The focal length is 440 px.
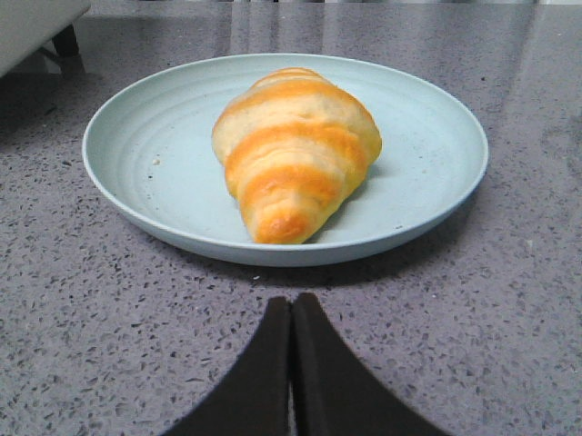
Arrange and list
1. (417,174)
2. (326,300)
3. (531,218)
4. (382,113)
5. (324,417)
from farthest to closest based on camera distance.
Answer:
1. (382,113)
2. (417,174)
3. (531,218)
4. (326,300)
5. (324,417)

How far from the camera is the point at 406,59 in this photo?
15.52 inches

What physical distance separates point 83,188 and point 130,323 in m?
0.10

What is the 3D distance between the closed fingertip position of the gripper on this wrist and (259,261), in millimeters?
56

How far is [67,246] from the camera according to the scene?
0.653 feet

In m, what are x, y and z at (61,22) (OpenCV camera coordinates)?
(-0.175, -0.140, 0.338)

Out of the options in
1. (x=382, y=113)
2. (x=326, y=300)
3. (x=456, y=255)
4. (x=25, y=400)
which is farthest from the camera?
(x=382, y=113)

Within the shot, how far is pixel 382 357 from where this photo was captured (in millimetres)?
158

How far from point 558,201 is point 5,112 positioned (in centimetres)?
34.3

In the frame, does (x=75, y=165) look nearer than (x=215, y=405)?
No

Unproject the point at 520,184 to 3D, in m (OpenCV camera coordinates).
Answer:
(0.122, -0.013, 0.243)

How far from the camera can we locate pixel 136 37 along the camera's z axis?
0.43m

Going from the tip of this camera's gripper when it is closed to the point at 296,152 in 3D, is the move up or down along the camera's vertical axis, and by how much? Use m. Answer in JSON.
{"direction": "up", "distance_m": 0.056}

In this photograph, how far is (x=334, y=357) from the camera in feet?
0.27

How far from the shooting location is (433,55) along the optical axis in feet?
1.32

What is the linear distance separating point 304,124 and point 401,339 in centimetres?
9.8

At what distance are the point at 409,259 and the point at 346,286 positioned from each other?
3.3 cm

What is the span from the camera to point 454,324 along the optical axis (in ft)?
0.56

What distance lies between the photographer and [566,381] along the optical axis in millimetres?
152

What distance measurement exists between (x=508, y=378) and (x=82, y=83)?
1.111ft

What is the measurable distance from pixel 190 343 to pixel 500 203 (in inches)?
6.58

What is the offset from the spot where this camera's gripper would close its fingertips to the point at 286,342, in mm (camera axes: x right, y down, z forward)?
(-2, -5, -29)

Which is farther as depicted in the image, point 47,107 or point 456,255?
point 47,107

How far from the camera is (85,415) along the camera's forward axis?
0.14 m

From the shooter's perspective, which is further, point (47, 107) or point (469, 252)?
point (47, 107)

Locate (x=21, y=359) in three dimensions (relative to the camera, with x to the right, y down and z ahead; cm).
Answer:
(-9.4, 5.2, 15.5)

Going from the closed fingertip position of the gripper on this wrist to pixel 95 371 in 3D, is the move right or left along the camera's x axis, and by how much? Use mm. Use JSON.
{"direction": "left", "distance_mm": 68}
